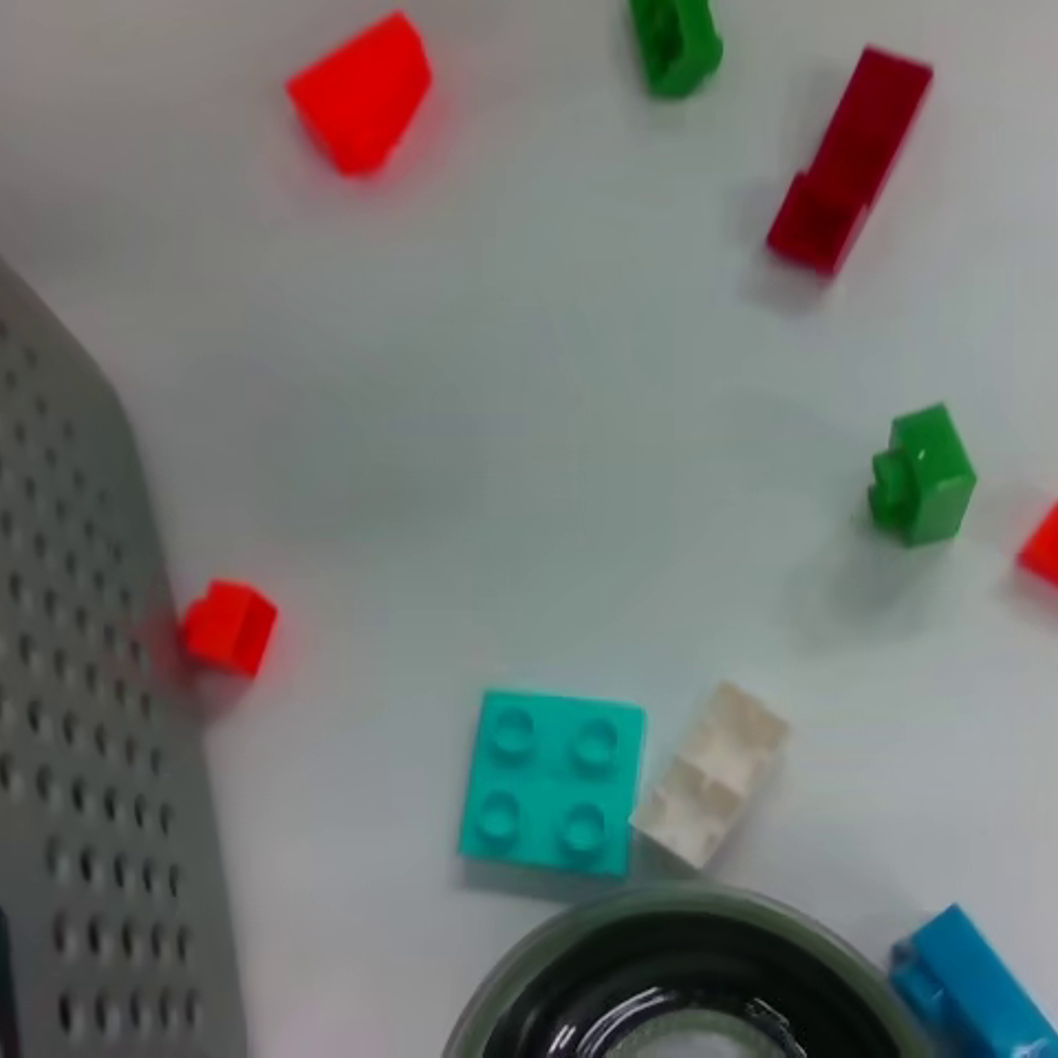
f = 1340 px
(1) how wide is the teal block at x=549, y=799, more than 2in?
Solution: no
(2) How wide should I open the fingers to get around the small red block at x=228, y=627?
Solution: approximately 0.6in
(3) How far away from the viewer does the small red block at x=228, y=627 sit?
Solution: approximately 10.1in
